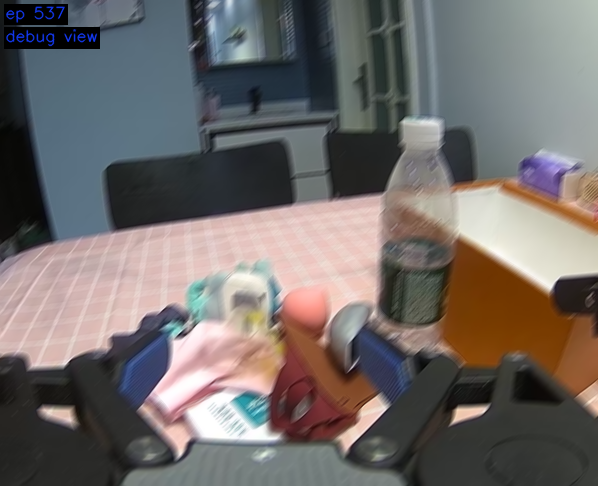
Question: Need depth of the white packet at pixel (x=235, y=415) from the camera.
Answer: approximately 0.316 m

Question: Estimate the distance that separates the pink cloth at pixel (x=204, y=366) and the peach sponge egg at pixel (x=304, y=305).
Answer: approximately 0.124 m

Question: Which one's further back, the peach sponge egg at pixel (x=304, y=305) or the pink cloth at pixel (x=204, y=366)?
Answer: the peach sponge egg

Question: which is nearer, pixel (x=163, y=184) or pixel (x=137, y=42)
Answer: pixel (x=163, y=184)

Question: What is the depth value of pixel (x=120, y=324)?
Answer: approximately 0.452 m

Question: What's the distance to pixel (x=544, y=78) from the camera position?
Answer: approximately 0.821 m

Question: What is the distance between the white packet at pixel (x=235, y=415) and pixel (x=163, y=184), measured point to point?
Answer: approximately 0.603 m

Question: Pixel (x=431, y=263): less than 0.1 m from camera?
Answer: no

